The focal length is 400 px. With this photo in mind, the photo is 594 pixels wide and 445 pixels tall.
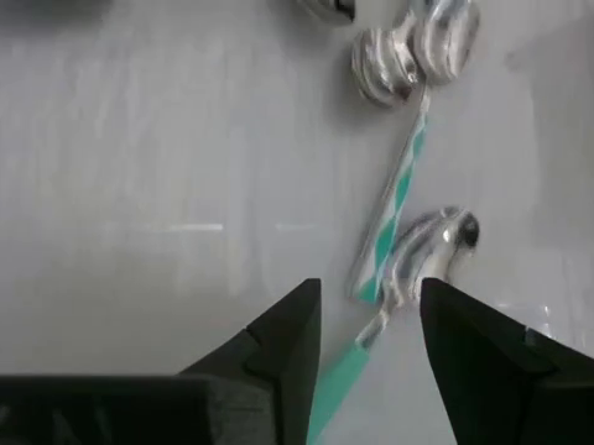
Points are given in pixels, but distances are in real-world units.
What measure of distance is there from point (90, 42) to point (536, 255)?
24.6 cm

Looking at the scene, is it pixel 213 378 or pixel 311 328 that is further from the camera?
pixel 311 328

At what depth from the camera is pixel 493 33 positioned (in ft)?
0.791

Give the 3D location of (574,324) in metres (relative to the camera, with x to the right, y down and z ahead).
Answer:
(0.170, 0.063, 0.231)

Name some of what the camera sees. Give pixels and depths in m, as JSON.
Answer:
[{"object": "green-handled spoon", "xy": [421, 247], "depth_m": 0.179}]

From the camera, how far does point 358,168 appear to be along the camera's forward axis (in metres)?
0.191

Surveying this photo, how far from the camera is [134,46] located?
16.1 cm

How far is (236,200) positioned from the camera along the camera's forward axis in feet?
0.548

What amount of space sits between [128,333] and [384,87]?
144 mm

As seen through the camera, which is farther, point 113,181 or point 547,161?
point 547,161

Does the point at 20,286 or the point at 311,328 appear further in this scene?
the point at 20,286

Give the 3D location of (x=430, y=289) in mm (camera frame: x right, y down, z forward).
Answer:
(33, 16, 96)

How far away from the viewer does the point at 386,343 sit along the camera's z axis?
18.3 centimetres

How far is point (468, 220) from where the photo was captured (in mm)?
184

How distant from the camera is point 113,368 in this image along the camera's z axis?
0.142 metres

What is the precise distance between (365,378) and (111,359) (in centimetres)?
10.2

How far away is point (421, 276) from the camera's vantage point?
179 mm

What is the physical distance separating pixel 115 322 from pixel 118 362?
1.4 centimetres
